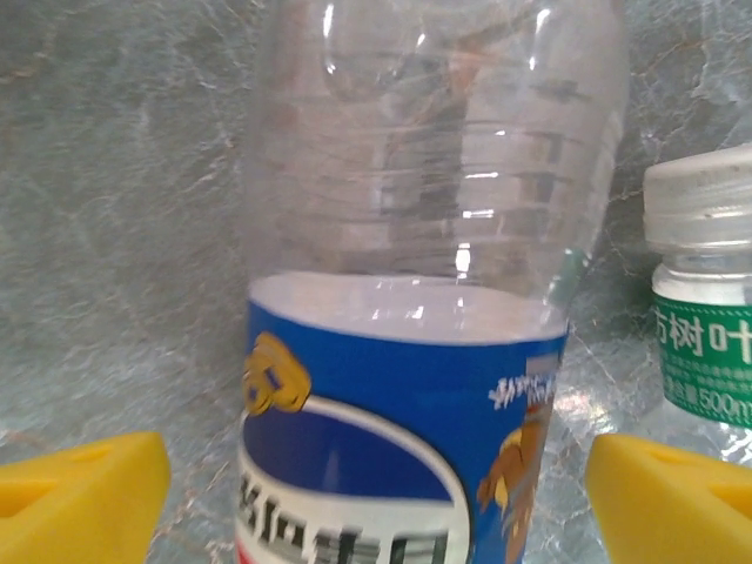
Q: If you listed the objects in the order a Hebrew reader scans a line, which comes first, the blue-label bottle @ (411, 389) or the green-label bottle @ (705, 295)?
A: the green-label bottle
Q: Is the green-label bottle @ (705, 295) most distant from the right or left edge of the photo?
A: left
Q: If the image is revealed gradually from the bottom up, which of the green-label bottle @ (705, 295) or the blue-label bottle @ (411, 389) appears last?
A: the green-label bottle
